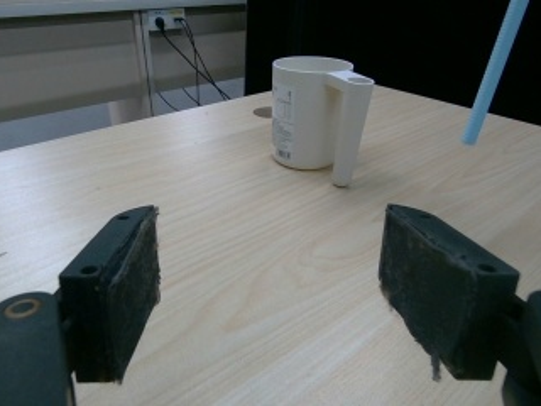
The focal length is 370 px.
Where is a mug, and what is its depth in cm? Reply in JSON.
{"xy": [313, 110], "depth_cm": 33.3}
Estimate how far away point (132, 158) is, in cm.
39.8
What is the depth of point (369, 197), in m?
0.331
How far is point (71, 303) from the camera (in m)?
0.066
